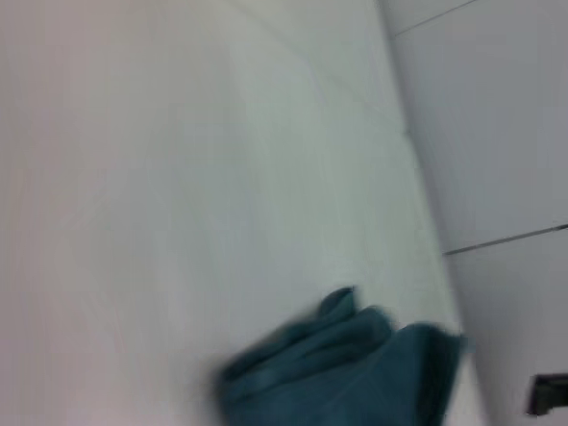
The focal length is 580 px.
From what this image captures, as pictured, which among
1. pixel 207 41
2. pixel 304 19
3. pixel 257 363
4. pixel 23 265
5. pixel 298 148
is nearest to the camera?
pixel 23 265

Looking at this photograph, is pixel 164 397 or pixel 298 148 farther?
pixel 298 148

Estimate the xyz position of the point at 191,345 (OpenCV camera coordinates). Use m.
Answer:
(-0.055, 0.079, 0.349)

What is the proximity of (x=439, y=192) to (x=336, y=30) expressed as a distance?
312 millimetres

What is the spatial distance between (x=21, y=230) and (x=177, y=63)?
7.78 inches

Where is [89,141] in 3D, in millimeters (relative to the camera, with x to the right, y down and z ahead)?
(-108, -40, 328)

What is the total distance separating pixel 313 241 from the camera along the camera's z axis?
21.02 inches

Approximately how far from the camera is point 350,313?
52.8 centimetres

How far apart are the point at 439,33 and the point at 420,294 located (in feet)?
1.464

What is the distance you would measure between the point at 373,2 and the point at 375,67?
0.537 ft

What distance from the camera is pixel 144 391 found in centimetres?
30.9

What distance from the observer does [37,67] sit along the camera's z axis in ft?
1.026

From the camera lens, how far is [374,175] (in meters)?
0.739

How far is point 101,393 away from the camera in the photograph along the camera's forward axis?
0.934 feet

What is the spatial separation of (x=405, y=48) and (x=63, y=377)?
2.786 ft

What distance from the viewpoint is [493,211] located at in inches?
34.78

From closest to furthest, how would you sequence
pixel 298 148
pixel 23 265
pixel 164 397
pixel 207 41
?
1. pixel 23 265
2. pixel 164 397
3. pixel 207 41
4. pixel 298 148

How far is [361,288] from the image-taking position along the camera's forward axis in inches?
23.62

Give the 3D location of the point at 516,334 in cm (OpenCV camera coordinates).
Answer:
(33.7, 17.6, 85.3)

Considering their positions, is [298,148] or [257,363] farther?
[298,148]

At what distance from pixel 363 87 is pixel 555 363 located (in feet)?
1.537

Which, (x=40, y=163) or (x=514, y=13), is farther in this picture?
(x=514, y=13)

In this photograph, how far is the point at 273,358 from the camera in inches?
15.89
